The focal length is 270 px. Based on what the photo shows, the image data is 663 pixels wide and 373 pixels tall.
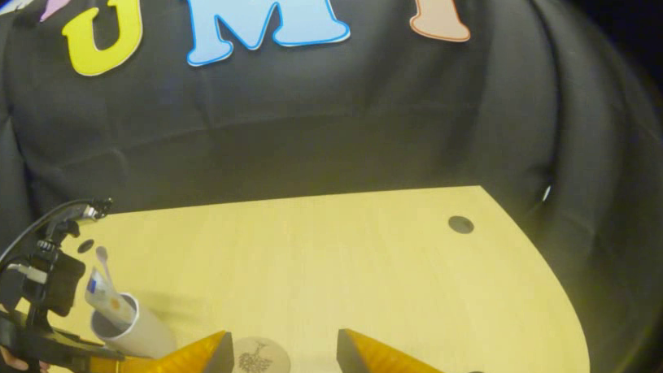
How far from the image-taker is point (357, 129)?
1.869 feet

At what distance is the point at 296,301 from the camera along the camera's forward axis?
1.086 feet

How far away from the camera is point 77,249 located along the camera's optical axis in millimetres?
400

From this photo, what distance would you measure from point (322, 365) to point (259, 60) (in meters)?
0.617

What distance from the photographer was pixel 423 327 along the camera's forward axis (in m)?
0.282

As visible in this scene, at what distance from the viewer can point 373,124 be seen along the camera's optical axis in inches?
22.23

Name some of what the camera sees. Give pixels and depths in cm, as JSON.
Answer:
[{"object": "desk", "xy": [368, 279], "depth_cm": 36.9}]

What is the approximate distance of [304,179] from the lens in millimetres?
628

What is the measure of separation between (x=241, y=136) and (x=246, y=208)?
0.192 m

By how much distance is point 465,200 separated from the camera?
1.864 feet

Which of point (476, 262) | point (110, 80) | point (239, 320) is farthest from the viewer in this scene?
point (110, 80)

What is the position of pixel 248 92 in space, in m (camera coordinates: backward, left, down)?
(-0.523, 0.171, -0.242)

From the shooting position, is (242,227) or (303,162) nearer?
(242,227)

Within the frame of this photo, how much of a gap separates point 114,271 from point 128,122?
43.5 centimetres

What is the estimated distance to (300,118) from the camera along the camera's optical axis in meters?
0.555

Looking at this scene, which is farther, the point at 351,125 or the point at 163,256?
the point at 351,125

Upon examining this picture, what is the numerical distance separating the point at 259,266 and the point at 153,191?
46.5 centimetres

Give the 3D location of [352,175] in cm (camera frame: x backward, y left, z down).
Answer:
(-62.5, -5.1, -3.1)
